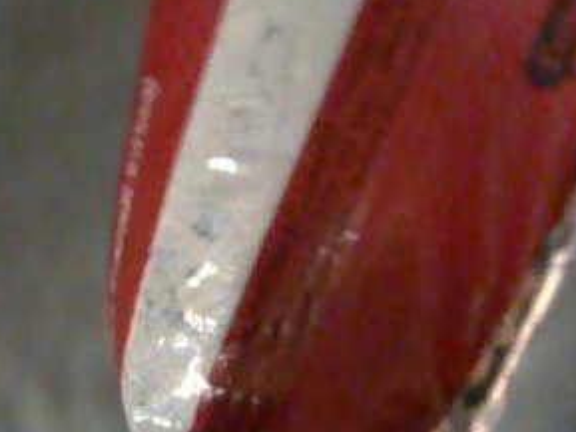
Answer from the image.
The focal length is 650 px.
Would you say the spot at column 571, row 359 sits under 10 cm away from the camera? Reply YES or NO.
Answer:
NO
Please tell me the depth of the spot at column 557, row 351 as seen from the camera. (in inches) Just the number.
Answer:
7.7
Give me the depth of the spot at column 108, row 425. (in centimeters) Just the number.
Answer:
19.9
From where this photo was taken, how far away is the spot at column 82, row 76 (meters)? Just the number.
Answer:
0.175
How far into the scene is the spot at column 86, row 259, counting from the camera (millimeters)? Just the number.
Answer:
187
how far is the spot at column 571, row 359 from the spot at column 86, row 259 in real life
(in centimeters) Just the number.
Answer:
14.3
